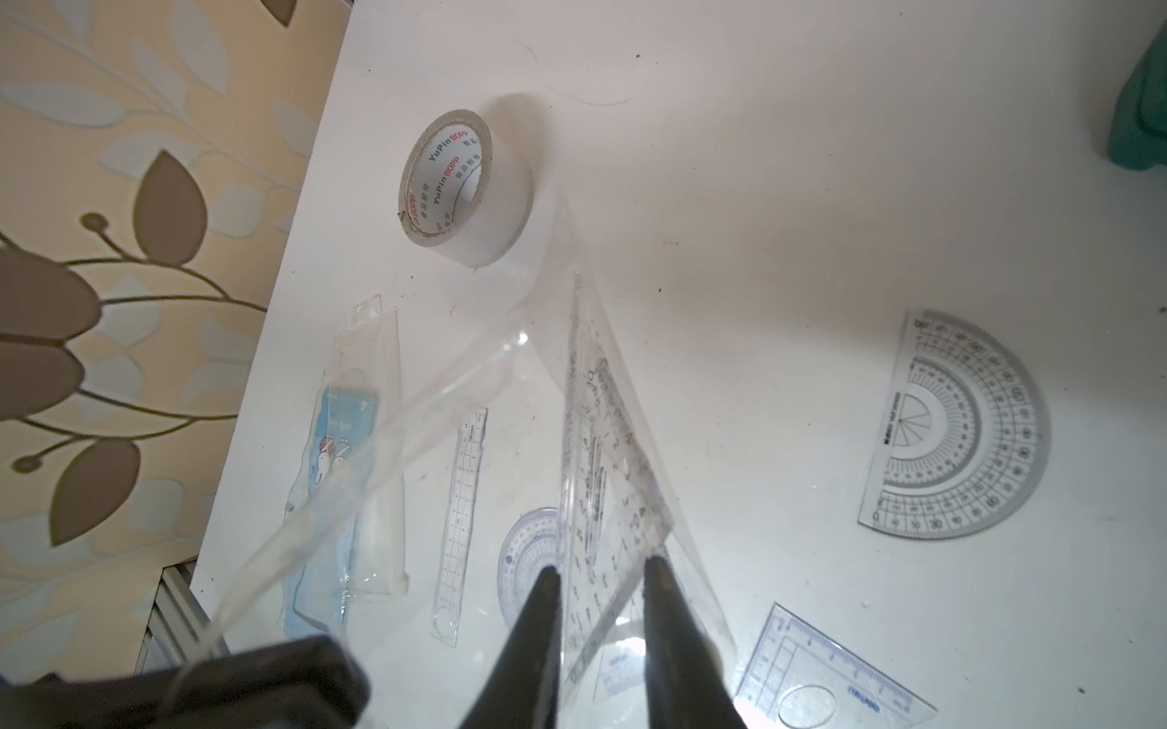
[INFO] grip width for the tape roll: 0.103 m
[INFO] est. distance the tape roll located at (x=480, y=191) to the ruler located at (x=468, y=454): 0.178 m
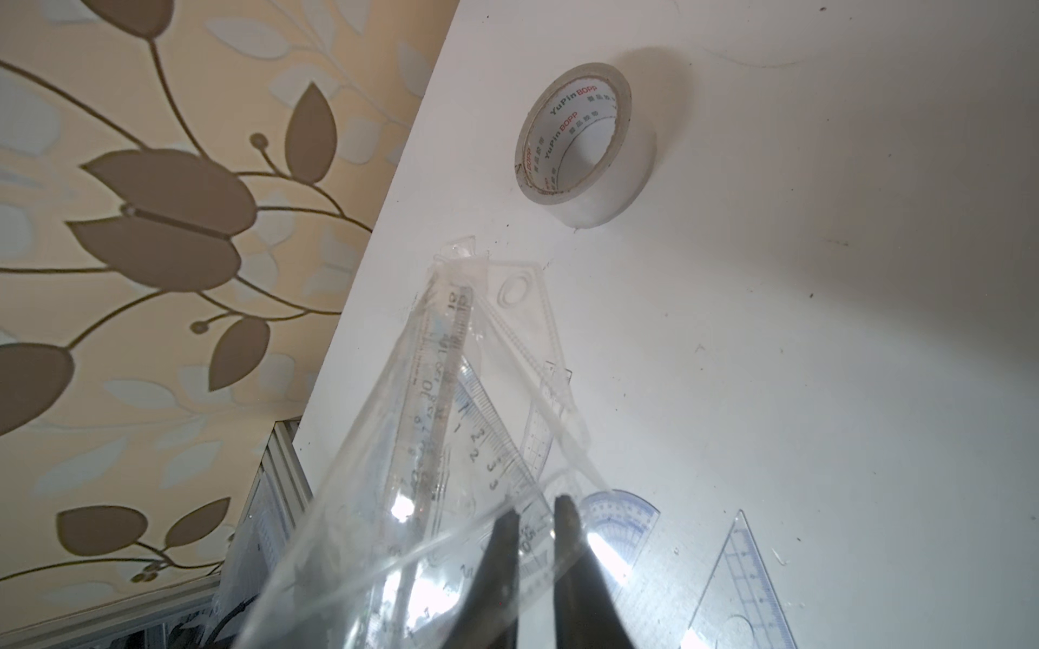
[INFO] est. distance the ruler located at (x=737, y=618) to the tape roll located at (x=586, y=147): 0.309 m
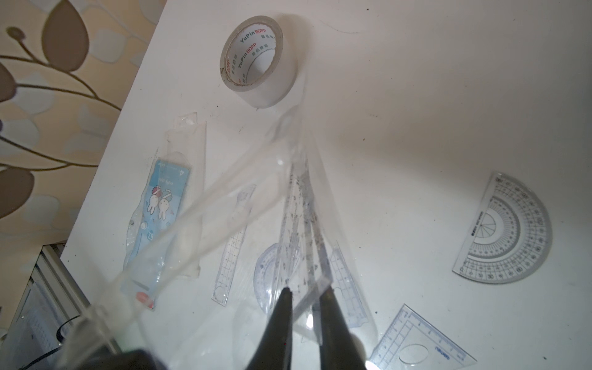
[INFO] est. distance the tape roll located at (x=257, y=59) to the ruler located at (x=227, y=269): 0.290 m
